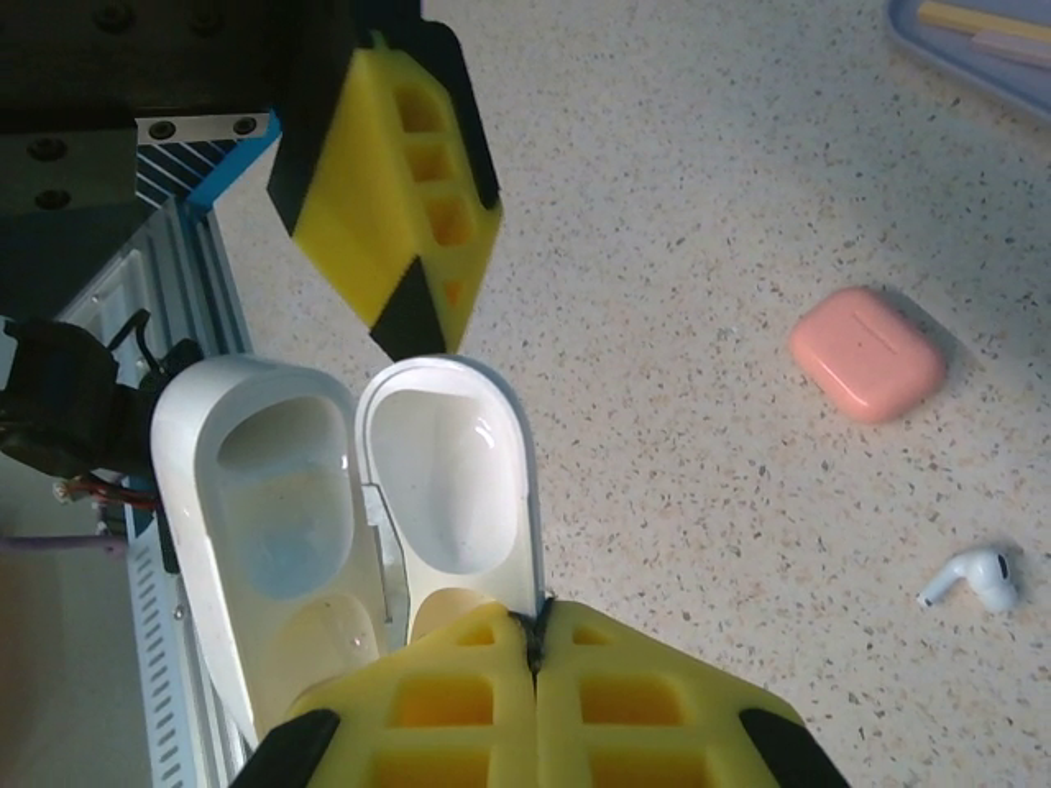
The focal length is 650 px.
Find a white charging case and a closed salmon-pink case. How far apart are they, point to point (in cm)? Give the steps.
White charging case: at (329, 493), depth ≈ 8.4 cm
Closed salmon-pink case: at (867, 353), depth ≈ 26.7 cm
Difference across the image ≈ 17.1 cm
Depth difference = 26.7 - 8.4 = 18.3 cm
Total distance = √(difference across the image² + depth difference²) = √(17.1² + 18.3²) = 25.0 cm
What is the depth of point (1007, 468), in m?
0.248
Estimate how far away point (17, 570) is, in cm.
56.6
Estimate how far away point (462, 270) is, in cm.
13.1
